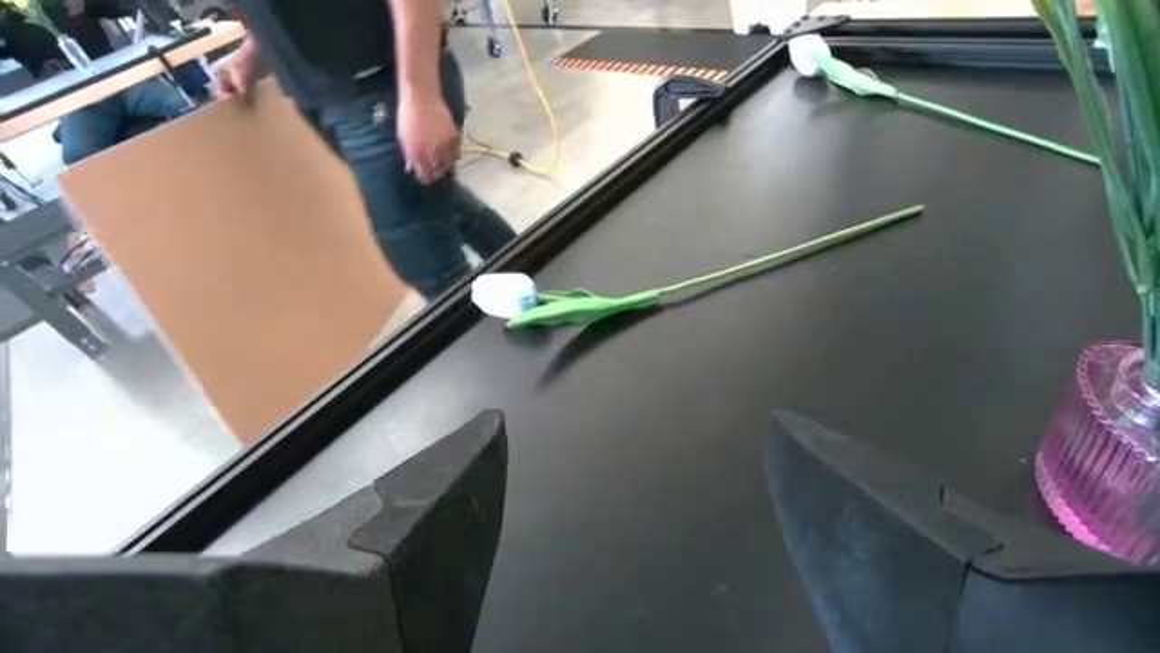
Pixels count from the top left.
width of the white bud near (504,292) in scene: 33 mm
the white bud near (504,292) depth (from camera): 427 mm
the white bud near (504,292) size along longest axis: 49 mm
